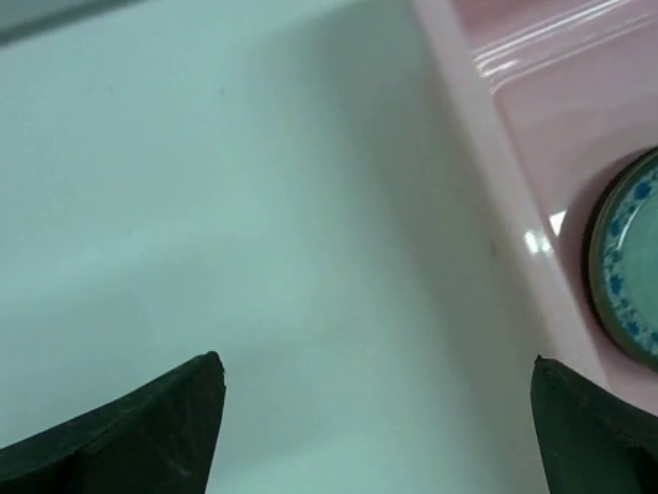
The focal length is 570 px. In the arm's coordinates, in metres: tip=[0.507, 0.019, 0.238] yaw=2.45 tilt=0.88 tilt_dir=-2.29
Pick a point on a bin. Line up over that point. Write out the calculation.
Bin: pixel (517, 110)
Going straight down, the gripper lands at: (383, 332)
Offset right in the picture ≈ 0.086 m
Offset up in the picture ≈ 0.142 m
Picture right, in the arm's axes = (cos(yaw), sin(yaw)) = (cos(2.45), sin(2.45)) = (-0.770, 0.638)
Picture up, in the arm's axes = (-sin(yaw), cos(yaw)) = (-0.638, -0.770)
Move = offset right × picture right + offset up × picture up = 0.086 × (-0.770, 0.638) + 0.142 × (-0.638, -0.770) = (-0.157, -0.054) m
Target = tip + move = (0.507, 0.019) + (-0.157, -0.054) = (0.350, -0.035) m
Distance to move = √((-0.157)² + (-0.054)²) = 0.166 m
Lined up already (within 0.02 m)? 0.166 ≥ 0.02, so no
